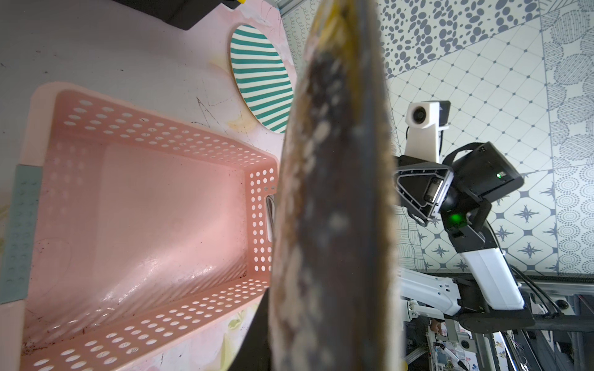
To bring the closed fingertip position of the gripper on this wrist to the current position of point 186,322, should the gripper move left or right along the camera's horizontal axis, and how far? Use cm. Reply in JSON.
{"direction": "left", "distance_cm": 11.5}

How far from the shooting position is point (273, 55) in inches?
22.77

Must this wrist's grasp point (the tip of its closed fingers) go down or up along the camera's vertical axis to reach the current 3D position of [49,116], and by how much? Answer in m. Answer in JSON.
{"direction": "up", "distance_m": 0.094}

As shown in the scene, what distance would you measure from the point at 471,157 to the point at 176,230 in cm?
45.1

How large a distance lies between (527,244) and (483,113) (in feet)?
1.253

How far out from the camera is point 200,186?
0.331 m

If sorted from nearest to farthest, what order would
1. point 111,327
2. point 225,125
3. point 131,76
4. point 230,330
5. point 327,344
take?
1. point 327,344
2. point 111,327
3. point 131,76
4. point 230,330
5. point 225,125

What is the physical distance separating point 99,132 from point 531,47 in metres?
0.846

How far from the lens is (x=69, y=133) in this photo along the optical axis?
213 mm

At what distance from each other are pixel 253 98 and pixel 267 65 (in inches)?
5.02

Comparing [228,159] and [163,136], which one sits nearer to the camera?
[163,136]

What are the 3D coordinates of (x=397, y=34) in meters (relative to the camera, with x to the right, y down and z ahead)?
(0.305, -0.399, 0.608)

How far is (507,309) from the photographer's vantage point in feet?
1.313

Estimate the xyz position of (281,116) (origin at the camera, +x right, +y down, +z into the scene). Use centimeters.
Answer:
(-3.1, -16.2, 55.8)

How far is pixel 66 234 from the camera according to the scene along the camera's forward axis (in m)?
0.202

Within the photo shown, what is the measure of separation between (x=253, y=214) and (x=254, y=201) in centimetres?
2.3

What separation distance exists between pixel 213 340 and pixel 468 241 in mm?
426

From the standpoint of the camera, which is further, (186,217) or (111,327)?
(186,217)

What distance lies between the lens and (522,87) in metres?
0.515

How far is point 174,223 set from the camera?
0.946 ft

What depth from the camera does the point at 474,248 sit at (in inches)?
13.51

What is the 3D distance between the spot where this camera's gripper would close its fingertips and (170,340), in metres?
0.174

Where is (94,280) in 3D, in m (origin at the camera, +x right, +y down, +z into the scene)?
(-0.202, 0.096, 0.212)

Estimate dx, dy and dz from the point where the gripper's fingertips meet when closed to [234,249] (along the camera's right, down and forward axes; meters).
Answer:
(-0.102, 0.062, 0.269)

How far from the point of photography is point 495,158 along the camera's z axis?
304mm

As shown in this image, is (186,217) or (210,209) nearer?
(186,217)

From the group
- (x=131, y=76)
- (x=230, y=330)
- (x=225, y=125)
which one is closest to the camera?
(x=131, y=76)
